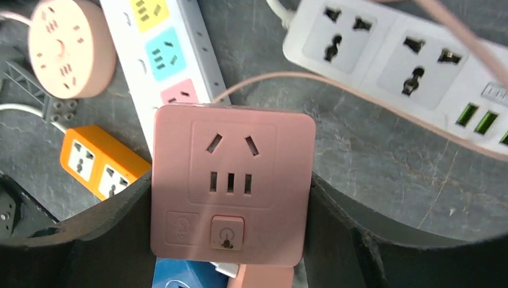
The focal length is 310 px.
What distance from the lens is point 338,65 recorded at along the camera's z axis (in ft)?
0.637

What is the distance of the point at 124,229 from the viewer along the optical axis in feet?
0.289

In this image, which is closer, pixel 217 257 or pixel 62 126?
pixel 217 257

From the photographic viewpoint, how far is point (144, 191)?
4.26 inches

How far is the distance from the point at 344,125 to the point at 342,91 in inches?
0.98

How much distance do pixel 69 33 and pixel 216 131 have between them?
0.259m

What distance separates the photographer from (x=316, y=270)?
0.112 m

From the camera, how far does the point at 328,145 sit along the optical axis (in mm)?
236

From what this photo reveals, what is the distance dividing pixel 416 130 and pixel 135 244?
188 millimetres

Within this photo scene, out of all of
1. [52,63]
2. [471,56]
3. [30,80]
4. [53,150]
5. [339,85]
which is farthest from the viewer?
[53,150]

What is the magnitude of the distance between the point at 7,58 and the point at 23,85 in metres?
0.042

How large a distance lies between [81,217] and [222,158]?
49 millimetres

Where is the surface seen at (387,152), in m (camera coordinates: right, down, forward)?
(0.091, 0.005, 0.221)

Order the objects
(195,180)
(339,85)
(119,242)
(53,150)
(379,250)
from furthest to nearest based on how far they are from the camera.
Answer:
(53,150) → (339,85) → (195,180) → (119,242) → (379,250)

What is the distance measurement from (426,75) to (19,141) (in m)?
0.472

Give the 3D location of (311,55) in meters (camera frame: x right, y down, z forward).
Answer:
(0.036, -0.056, 0.199)

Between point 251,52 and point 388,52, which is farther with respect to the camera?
point 251,52

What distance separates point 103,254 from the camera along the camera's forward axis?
75 mm

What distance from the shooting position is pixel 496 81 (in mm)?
166

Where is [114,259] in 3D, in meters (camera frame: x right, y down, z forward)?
(-0.038, 0.031, 0.082)

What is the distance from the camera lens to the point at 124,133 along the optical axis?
1.043 ft

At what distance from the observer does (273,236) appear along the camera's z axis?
117 mm

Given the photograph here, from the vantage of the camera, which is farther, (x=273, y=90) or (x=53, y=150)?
(x=53, y=150)
